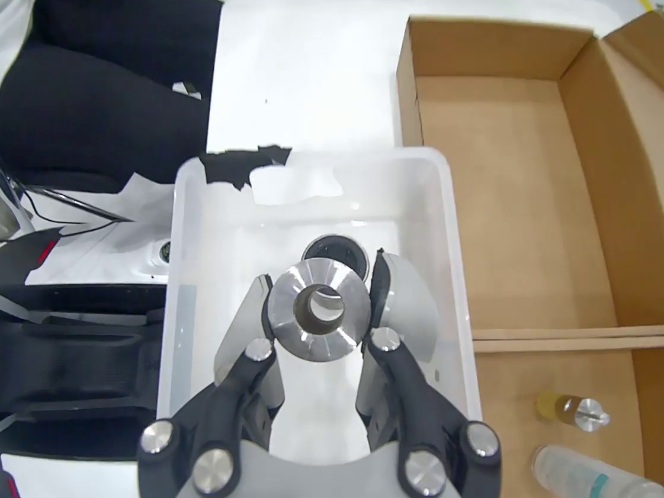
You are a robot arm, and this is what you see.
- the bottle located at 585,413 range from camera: 20 cm
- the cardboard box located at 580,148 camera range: 30 cm
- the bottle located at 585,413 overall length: 5 cm
